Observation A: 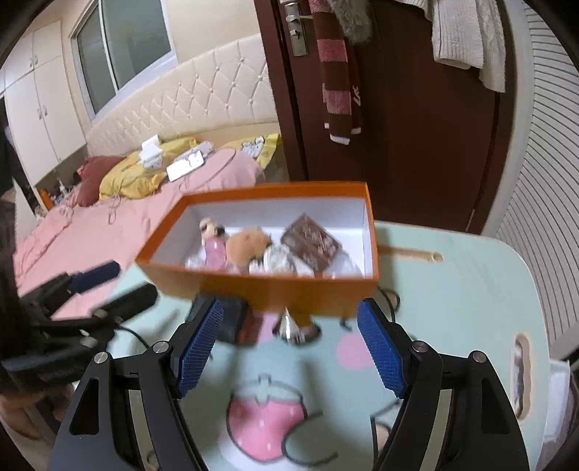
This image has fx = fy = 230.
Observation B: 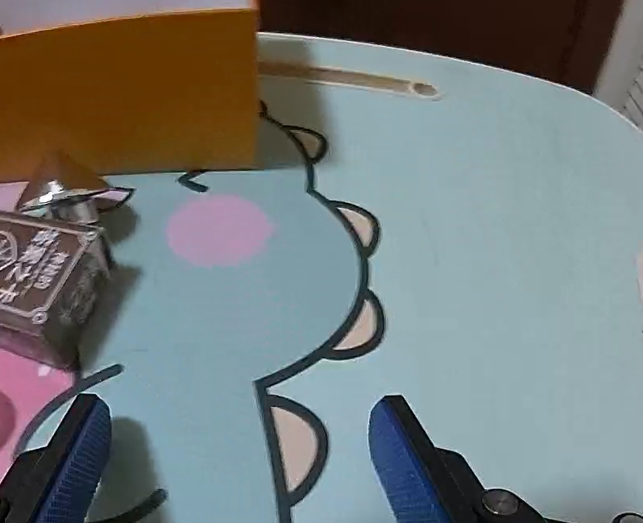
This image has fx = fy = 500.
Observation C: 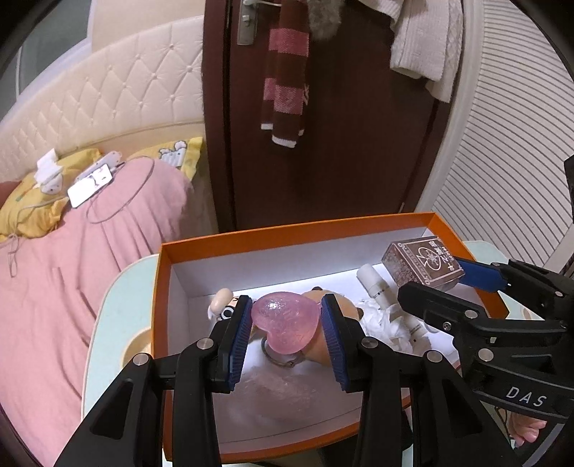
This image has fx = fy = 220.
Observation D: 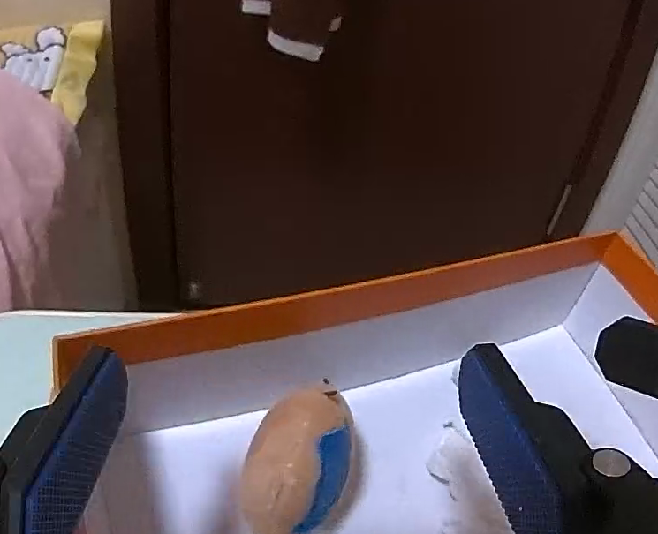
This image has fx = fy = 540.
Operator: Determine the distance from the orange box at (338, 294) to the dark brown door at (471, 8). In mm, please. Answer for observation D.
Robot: 597
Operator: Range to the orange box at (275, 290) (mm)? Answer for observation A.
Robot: 168
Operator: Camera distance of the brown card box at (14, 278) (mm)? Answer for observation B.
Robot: 118
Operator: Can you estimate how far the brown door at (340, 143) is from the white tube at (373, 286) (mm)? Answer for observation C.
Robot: 569
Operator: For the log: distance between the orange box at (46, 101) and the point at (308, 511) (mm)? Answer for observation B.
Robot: 154
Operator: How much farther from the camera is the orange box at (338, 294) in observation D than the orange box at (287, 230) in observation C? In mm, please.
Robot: 31
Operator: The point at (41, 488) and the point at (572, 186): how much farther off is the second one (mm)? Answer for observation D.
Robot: 788
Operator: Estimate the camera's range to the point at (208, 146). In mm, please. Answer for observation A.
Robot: 792
